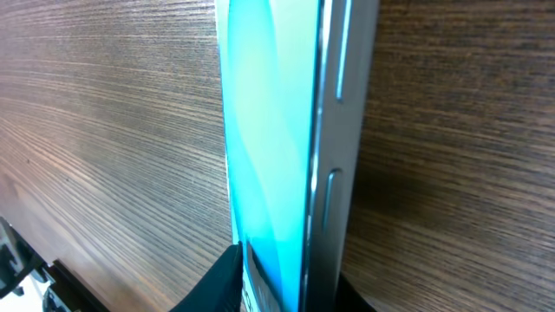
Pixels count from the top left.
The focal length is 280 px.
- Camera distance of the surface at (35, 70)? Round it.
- 21 centimetres
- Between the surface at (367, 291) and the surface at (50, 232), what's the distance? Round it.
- 45 centimetres
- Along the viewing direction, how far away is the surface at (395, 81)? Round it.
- 7 centimetres
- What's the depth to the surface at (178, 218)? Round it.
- 16 centimetres
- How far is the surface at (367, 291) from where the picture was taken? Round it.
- 10 centimetres
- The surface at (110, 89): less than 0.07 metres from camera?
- No
